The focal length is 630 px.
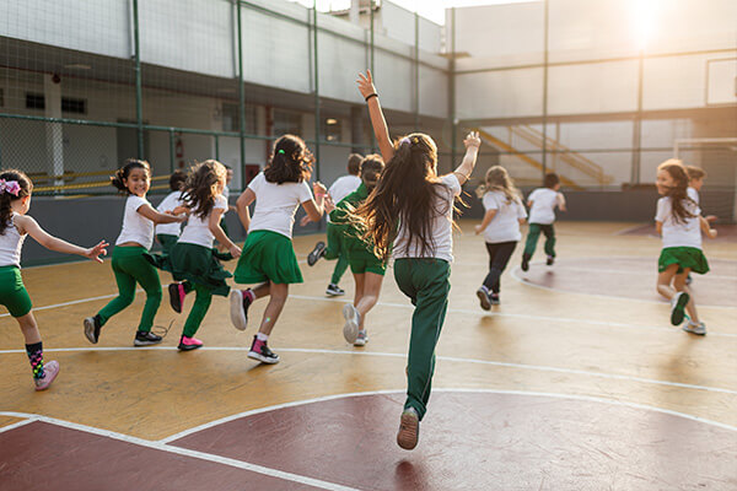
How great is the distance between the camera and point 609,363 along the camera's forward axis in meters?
4.56

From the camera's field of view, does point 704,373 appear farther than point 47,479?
Yes

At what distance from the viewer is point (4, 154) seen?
13.4 meters

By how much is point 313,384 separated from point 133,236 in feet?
6.35

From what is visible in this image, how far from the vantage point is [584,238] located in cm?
1448

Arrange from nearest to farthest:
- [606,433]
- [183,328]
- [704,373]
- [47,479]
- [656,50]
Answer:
[47,479]
[606,433]
[704,373]
[183,328]
[656,50]

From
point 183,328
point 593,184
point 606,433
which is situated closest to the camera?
point 606,433

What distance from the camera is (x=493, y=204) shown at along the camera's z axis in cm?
669

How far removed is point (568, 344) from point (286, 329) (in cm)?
242

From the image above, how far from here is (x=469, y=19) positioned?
22234 millimetres

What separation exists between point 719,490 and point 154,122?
1643cm

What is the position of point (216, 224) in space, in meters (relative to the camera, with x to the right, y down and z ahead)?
(-1.15, -0.16, 4.75)

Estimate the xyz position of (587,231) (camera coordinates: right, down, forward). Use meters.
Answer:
(5.80, -0.37, 16.62)

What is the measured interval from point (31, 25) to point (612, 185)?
1845 centimetres

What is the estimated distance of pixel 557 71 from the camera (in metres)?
20.6

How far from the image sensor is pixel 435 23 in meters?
21.8

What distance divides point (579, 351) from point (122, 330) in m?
3.89

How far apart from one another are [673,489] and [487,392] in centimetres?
138

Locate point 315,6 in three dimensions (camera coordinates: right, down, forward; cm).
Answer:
(-134, -598, 1573)

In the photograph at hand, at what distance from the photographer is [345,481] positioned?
2729 mm

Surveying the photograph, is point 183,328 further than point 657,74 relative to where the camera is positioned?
No

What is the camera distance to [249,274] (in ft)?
14.5

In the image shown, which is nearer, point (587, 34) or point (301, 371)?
point (301, 371)
